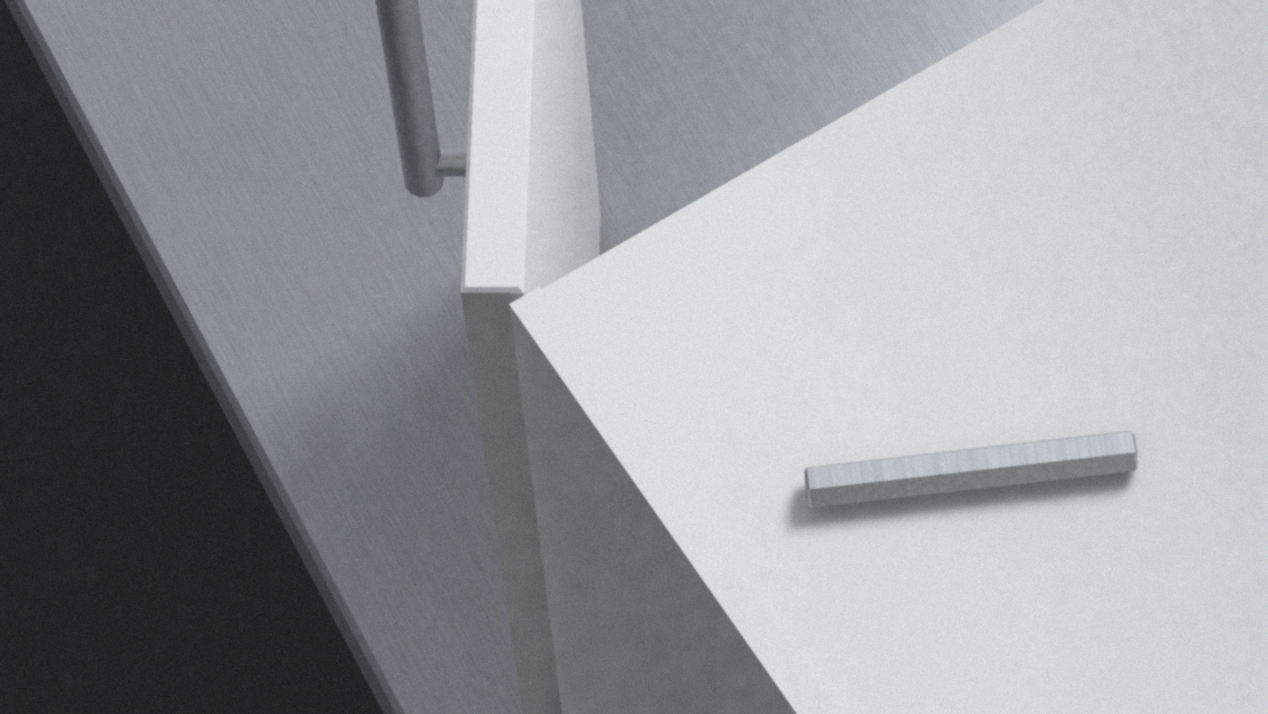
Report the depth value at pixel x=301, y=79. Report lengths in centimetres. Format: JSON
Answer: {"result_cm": 149.8}
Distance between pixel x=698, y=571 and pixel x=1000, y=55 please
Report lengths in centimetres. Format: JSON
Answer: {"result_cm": 14.4}
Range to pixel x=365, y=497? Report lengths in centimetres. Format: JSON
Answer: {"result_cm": 143.7}
